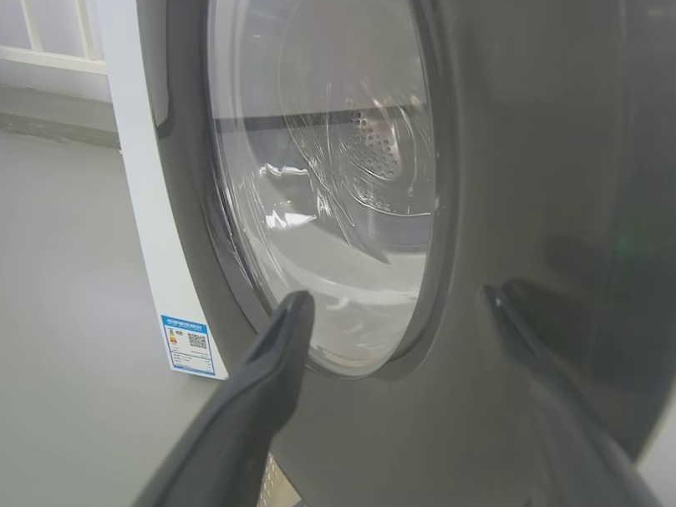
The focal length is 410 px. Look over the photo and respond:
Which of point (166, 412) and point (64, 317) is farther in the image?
point (64, 317)

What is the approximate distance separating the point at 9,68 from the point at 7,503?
1.41 meters

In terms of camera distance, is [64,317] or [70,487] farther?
[64,317]

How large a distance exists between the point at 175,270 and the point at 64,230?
60.9 cm

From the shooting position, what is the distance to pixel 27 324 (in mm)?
781

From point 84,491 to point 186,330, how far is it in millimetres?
216

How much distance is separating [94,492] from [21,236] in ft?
2.15

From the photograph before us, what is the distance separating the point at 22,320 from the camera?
0.79m

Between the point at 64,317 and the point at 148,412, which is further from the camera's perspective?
the point at 64,317

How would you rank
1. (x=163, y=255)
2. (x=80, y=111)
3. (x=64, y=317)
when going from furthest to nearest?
(x=80, y=111)
(x=64, y=317)
(x=163, y=255)

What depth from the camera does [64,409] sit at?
650mm

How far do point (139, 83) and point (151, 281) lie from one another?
267 millimetres

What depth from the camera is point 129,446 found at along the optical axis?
0.61 m

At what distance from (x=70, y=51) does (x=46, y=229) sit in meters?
0.61

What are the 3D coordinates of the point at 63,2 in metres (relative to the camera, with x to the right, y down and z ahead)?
(-0.753, -0.690, 1.188)

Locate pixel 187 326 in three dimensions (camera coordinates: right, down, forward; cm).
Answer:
(-20.5, 9.9, 62.0)

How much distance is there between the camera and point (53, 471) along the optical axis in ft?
1.89

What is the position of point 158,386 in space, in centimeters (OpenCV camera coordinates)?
(-26.9, 20.0, 68.9)

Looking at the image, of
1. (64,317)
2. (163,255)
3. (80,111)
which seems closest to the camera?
(163,255)

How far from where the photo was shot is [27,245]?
96.0 cm

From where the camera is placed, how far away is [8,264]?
0.91 meters

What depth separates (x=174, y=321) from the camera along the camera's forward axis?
0.62m

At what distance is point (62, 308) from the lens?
817 millimetres
